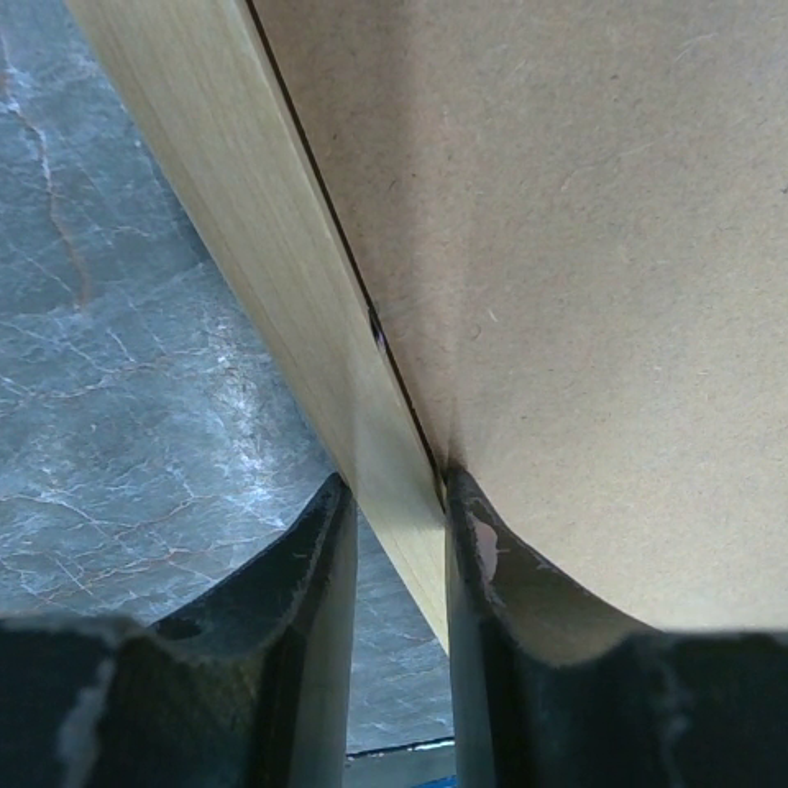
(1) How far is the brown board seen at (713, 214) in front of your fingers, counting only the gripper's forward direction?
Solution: ~12mm
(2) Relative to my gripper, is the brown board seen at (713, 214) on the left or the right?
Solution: Right
